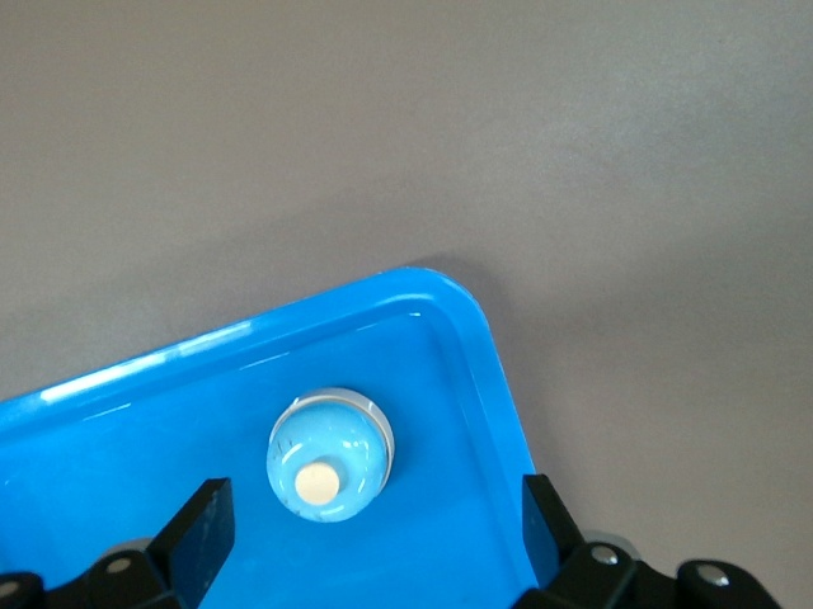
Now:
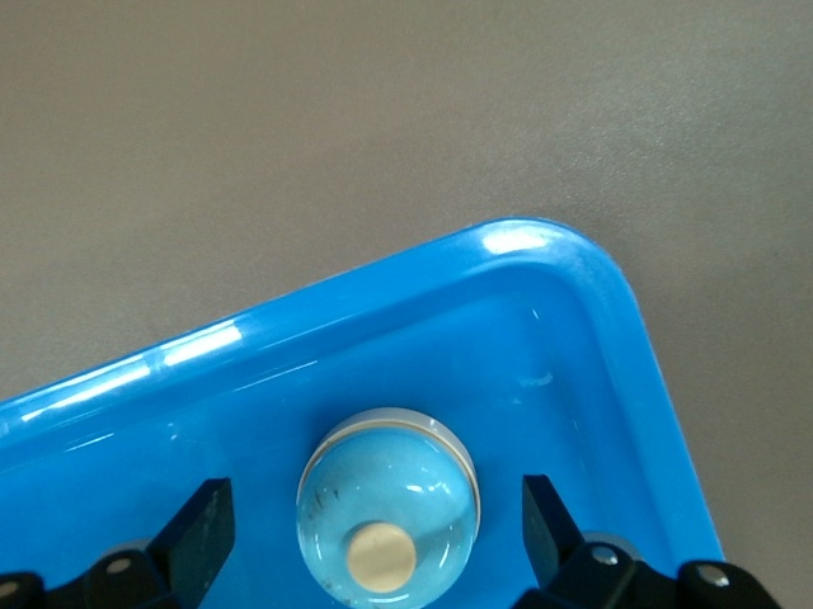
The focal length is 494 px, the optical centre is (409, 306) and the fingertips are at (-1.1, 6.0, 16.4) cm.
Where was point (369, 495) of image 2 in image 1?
[313, 446]
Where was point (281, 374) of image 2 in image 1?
[263, 361]
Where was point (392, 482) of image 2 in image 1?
[330, 438]
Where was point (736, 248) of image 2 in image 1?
[575, 284]
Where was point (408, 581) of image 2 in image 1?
[334, 499]
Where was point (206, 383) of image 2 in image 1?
[208, 368]
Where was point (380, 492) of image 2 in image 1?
[321, 444]
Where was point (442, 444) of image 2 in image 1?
[366, 415]
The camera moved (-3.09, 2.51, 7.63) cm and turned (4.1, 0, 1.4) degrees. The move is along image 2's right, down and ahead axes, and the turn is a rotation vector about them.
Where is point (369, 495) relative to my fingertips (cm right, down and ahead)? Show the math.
In image 1: (313, 446)
Lens distortion: small
Without the rotation = (313, 446) rotated by (-4.1, 0, -1.4) degrees = (315, 487)
Disparity in x = 315 - 369 = -54 px
Pixels from centre = 315 - 409 = -94 px
Depth = (focal length · move right - pixels from centre · move ahead) / disparity = (494 · (-3.09) - (-94) · 7.63) / (-54) = (-1526.46 - (-717.22)) / (-54) = -809.24 / (-54) = 15.0 cm
Right of the camera = (x - centre x) · depth / focal length = (369 - 409) · 15.0 / 494 = -1.2 cm
Down from the camera = (y - centre y) · depth / focal length = (495 - 306) · 15.0 / 494 = 5.7 cm
From the fingertips = (right, down, depth) - fingertips = (-1.2, 5.7, 15.0) - (-1.1, 6.0, 16.4) = (-0.1, -0.3, -1.4) cm
If I closed now, would that point be between the fingertips? yes
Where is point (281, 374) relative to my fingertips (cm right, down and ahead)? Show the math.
In image 1: (263, 361)
Lens distortion: small
Without the rotation = (263, 361) rotated by (-4.1, 0, -1.4) degrees = (263, 401)
Disparity in y = 401 - 374 = 27 px
Pixels from centre = 401 - 306 = 95 px
Depth = (focal length · move down - pixels from centre · move ahead) / disparity = (494 · 2.51 - 95 · 7.63) / 27 = (1239.94 - 724.85) / 27 = 515.09 / 27 = 19.1 cm
Right of the camera = (x - centre x) · depth / focal length = (281 - 409) · 19.1 / 494 = -4.9 cm
Down from the camera = (y - centre y) · depth / focal length = (374 - 306) · 19.1 / 494 = 2.6 cm
From the fingertips = (right, down, depth) - fingertips = (-4.9, 2.6, 19.1) - (-1.1, 6.0, 16.4) = (-3.8, -3.4, 2.7) cm
If I closed now, would that point be between the fingertips? no
